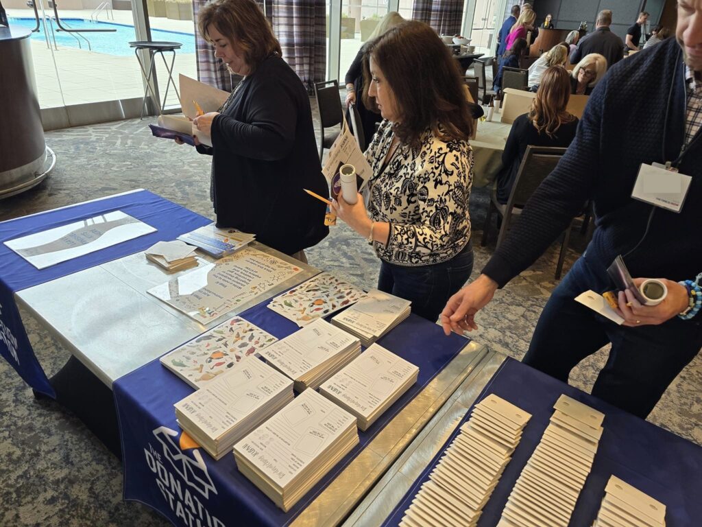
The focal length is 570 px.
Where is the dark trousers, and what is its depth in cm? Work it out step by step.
Pixel: (428, 283)
Edge pixels: (380, 290), (471, 270)
Size in pixels = sqrt((471 - 380)**2 + (290 - 270)**2) = 93 px
Physical size ~ 24.7 cm
Distance = focal length * physical size / size in pixels = 570 * 24.7 / 93 = 151.4 cm
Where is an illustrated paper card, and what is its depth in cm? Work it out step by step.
Pixel: (225, 284)
Edge pixels: (157, 298), (299, 267)
Size in pixels = sqrt((299 - 157)**2 + (298 - 267)**2) = 145 px
Physical size ~ 38.3 cm
Distance = focal length * physical size / size in pixels = 570 * 38.3 / 145 = 150.6 cm
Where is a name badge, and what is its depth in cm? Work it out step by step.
Pixel: (661, 186)
Edge pixels: (636, 179), (686, 194)
Size in pixels = sqrt((686 - 636)**2 + (194 - 179)**2) = 52 px
Physical size ~ 9.9 cm
Distance = focal length * physical size / size in pixels = 570 * 9.9 / 52 = 108.5 cm
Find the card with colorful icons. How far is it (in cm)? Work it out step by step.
Pixel: (216, 351)
Edge pixels: (171, 370), (269, 333)
Size in pixels = sqrt((269 - 171)**2 + (370 - 333)**2) = 105 px
Physical size ~ 23.0 cm
Distance = focal length * physical size / size in pixels = 570 * 23.0 / 105 = 124.9 cm
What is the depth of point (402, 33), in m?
1.306
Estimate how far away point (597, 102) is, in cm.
116.9
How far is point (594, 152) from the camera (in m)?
1.195
